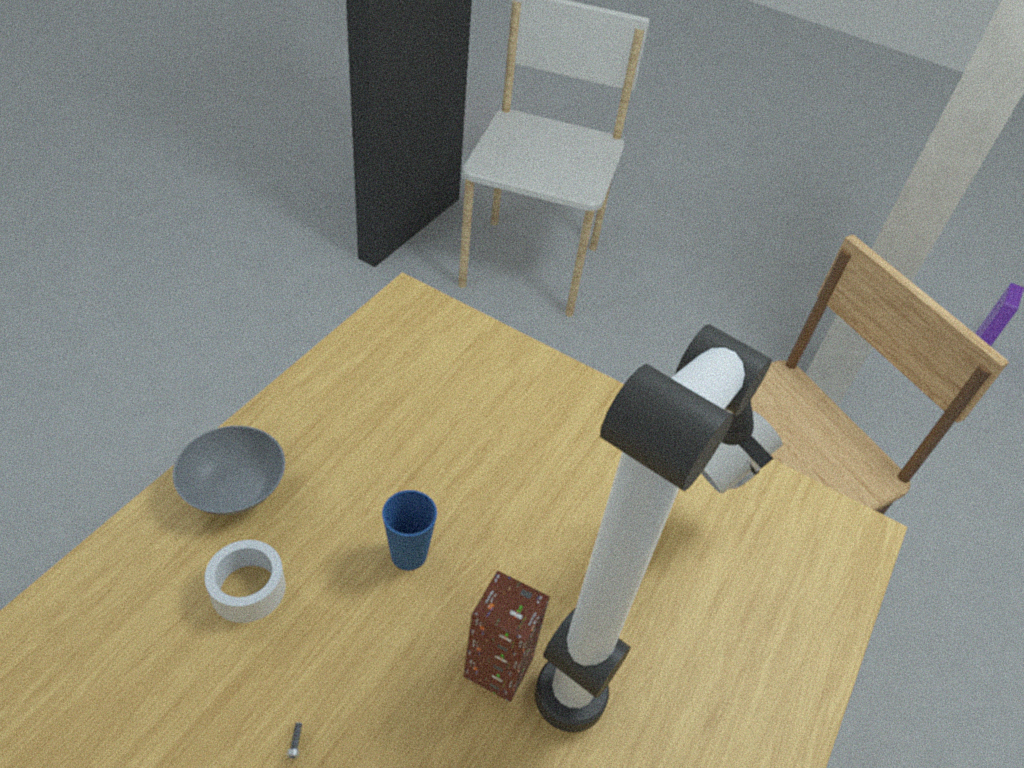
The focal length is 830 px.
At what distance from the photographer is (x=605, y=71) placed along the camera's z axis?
2.586 meters

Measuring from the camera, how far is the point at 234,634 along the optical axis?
113.1 cm

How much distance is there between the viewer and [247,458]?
4.317ft

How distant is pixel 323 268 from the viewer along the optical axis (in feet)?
9.343

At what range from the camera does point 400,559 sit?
3.918ft

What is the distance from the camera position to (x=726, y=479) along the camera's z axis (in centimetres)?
117.9

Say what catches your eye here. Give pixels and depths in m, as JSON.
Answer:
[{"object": "cup", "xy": [409, 520], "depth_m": 1.222}]

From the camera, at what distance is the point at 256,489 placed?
128.4 centimetres

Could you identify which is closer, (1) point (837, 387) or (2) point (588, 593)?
(2) point (588, 593)

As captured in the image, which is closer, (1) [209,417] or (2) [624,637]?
(2) [624,637]

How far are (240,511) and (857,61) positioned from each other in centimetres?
427.1

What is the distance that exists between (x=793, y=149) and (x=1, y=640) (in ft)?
11.506

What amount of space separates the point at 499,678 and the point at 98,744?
49.6cm

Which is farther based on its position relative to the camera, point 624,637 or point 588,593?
point 624,637

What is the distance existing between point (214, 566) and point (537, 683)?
1.529ft

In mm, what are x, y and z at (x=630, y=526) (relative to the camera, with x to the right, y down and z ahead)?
(106, 127, 745)

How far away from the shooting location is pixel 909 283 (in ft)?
5.625

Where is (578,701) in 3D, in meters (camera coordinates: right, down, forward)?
(0.084, 0.403, 1.059)
